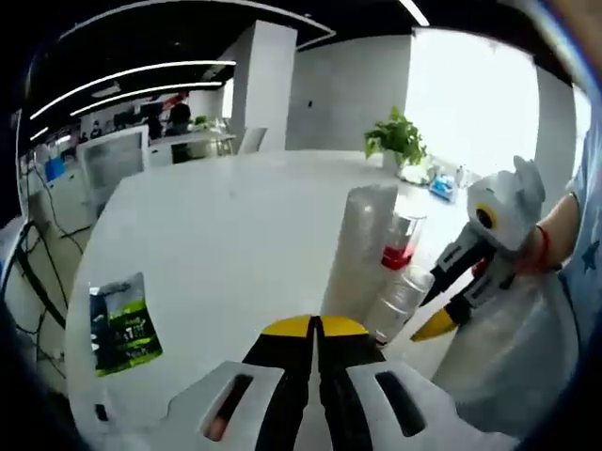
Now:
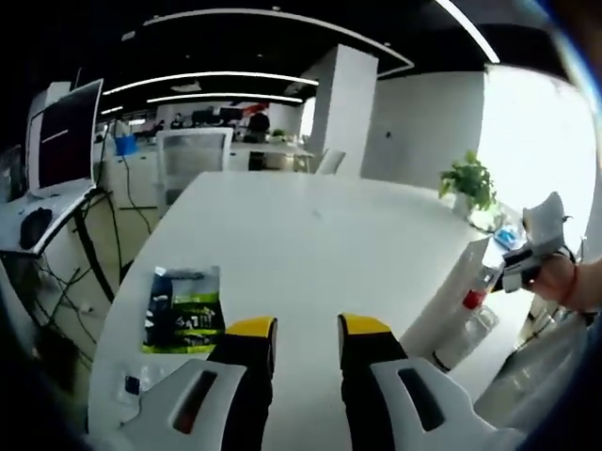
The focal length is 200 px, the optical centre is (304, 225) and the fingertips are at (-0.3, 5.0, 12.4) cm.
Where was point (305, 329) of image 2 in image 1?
[232, 319]
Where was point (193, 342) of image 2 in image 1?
[132, 355]
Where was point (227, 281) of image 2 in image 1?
[151, 285]
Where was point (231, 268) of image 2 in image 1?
[157, 271]
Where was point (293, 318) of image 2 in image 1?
[224, 312]
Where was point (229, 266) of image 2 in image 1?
[154, 270]
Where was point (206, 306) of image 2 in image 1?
[137, 315]
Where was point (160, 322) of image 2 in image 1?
[103, 342]
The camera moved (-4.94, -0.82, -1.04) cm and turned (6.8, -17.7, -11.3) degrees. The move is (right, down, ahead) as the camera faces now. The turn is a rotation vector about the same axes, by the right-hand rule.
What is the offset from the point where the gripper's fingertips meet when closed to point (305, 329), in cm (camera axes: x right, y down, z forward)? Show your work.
Match in image 1: (232, 319)
Lens distortion: too large to triangulate
Depth ~ 23.2 cm
Right of the camera ~ 0.1 cm
Down from the camera ~ 13.4 cm
From the fingertips = (right, down, depth) - fingertips = (0.1, 13.4, 23.2) - (-0.3, 5.0, 12.4) = (0.4, 8.4, 10.8) cm
Would the fingertips close on that exact spot? no
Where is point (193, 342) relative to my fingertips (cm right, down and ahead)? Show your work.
Match in image 1: (132, 355)
Lens distortion: too large to triangulate
Depth ~ 18.0 cm
Right of the camera ~ -13.3 cm
Down from the camera ~ 14.0 cm
From the fingertips = (right, down, depth) - fingertips = (-13.3, 14.0, 18.0) - (-0.3, 5.0, 12.4) = (-13.0, 9.0, 5.6) cm
Would the fingertips close on that exact spot? no
